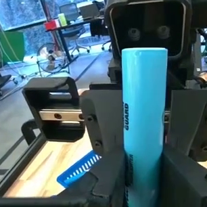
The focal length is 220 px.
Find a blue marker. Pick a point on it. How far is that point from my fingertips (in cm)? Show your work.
Where the fingertips would meet: at (143, 154), depth: about 11.0 cm
Blue marker: at (143, 135), depth: about 8.8 cm
Ahead = object depth - fingertip depth = 8.8 - 11.0 = -2.2 cm
Right of the fingertips: about -0.2 cm
Down from the fingertips: about -1.1 cm
Total distance = sqrt(ahead^2 + right^2 + down^2) = sqrt((-2.2)^2 + (-0.2)^2 + (-1.1)^2) = 2.5 cm
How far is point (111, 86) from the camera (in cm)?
15.3
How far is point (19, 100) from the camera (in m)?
3.63
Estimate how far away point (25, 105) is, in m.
3.35
